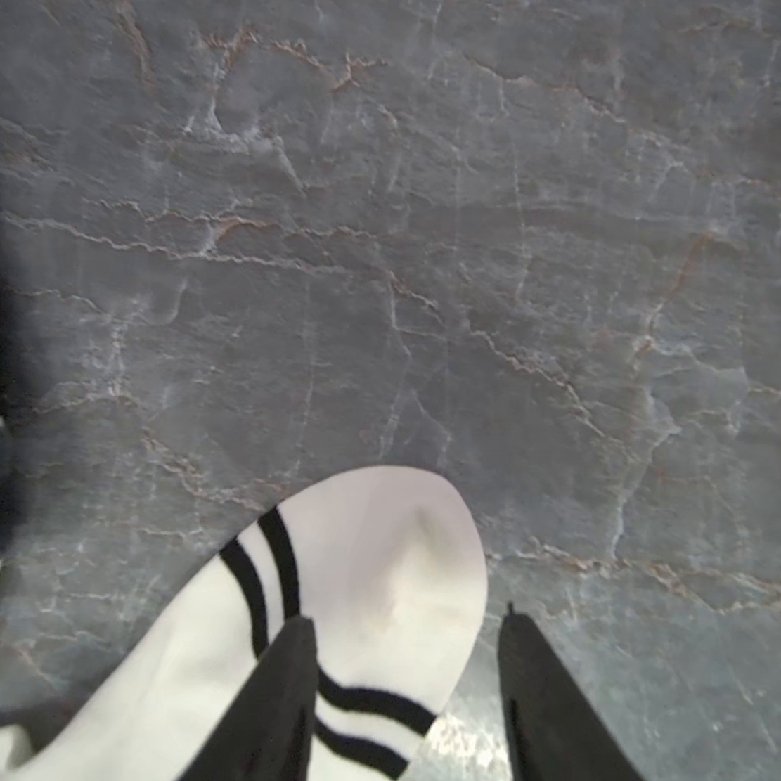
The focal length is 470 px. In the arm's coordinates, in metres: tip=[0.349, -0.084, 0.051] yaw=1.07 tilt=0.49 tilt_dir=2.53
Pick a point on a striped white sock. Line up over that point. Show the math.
Striped white sock: at (376, 560)
Where the gripper would land: (390, 573)
Offset right in the image ≈ -0.004 m
Offset up in the image ≈ 0.003 m
Image right, in the arm's axes = (cos(yaw), sin(yaw)) = (cos(1.07), sin(1.07)) = (0.480, 0.877)
Image up, in the arm's axes = (-sin(yaw), cos(yaw)) = (-0.877, 0.480)
Move = offset right × image right + offset up × image up = -0.004 × (0.480, 0.877) + 0.003 × (-0.877, 0.480) = (-0.005, -0.002) m
Target = tip + move = (0.349, -0.084) + (-0.005, -0.002) = (0.344, -0.086) m
Length of the move = √((-0.005)² + (-0.002)²) = 0.005 m
Lined up before the move (within 0.02 m)? 0.005 < 0.02, so yes
